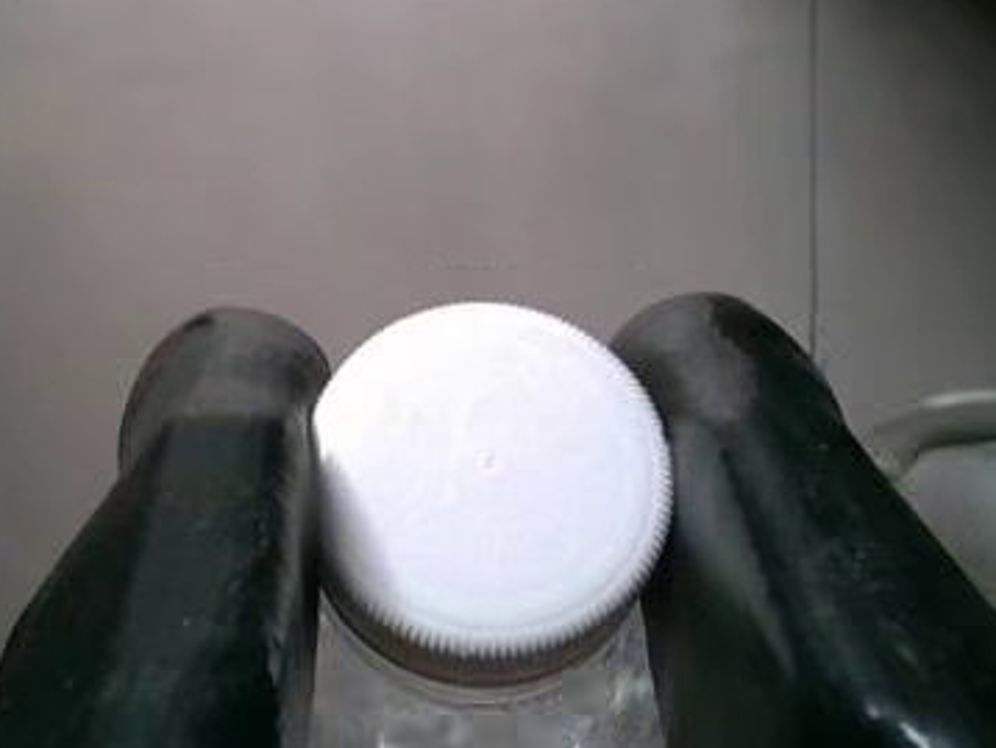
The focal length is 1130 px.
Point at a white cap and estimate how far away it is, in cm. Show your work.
Position in the image: (491, 446)
Endpoints: (481, 305), (509, 671)
Size in pixels = √((509 - 481)² + (671 - 305)²) = 367 px
Actual size ≈ 2.8 cm
Distance = focal length × actual size / size in pixels = 1130 × 2.8 / 367 = 8.6 cm
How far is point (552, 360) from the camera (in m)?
0.087
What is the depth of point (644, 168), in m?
0.638
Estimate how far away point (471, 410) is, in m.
0.085
